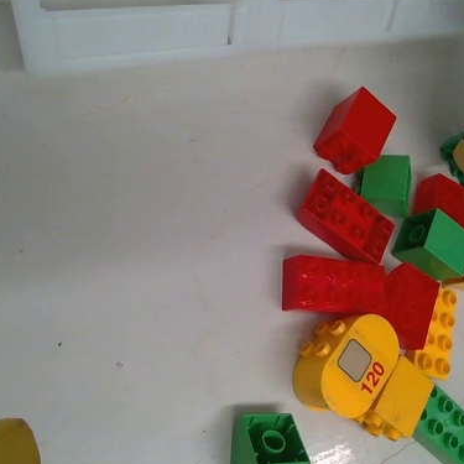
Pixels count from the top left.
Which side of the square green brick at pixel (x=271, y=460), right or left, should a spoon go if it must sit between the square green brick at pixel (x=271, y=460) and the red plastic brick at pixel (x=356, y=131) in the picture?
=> right
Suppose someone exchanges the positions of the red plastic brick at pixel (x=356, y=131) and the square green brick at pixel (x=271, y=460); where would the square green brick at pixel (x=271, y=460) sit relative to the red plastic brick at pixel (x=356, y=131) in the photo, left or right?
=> right
